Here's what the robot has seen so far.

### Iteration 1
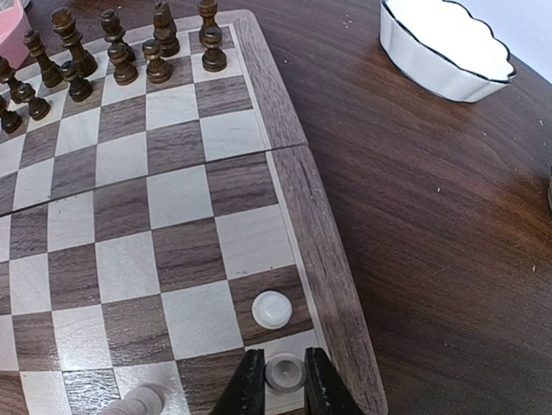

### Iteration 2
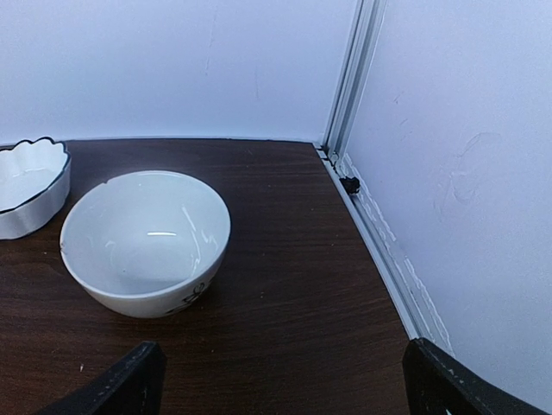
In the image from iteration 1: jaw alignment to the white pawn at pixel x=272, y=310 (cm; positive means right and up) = [-0.5, +0.4]
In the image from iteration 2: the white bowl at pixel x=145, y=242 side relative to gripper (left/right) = left
